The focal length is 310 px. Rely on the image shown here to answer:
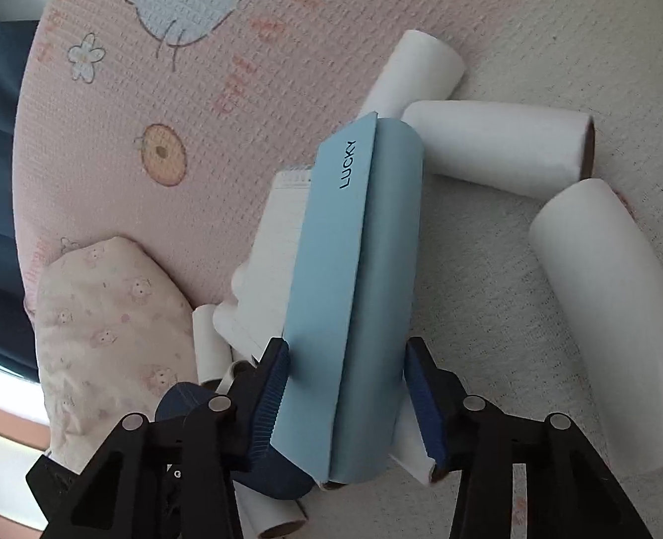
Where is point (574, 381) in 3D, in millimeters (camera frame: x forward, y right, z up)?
(91, 101, -48)

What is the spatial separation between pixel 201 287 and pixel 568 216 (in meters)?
0.395

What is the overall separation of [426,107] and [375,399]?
148 millimetres

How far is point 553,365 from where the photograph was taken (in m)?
0.101

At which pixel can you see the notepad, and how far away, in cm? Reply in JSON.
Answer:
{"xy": [281, 237], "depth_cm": 20.9}

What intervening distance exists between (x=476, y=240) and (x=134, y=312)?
387 millimetres

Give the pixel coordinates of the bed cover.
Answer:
[541,28]

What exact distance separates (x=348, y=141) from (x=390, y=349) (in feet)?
0.304

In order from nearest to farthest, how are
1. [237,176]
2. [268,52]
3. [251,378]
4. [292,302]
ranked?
[251,378], [292,302], [268,52], [237,176]

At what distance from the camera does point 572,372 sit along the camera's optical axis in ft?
0.304

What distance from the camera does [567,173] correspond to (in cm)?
8.9

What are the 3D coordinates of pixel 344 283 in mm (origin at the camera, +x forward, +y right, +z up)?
(115, 5, -5)

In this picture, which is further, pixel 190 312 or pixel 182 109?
pixel 190 312

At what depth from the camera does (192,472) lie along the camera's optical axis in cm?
5.3

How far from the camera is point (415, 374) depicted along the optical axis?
0.099 m

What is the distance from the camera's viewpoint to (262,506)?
182 millimetres

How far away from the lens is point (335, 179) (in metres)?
0.133

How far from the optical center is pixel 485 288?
5.42 inches

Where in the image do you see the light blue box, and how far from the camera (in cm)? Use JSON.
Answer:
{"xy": [356, 287], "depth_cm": 11.3}

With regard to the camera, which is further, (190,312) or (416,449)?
(190,312)
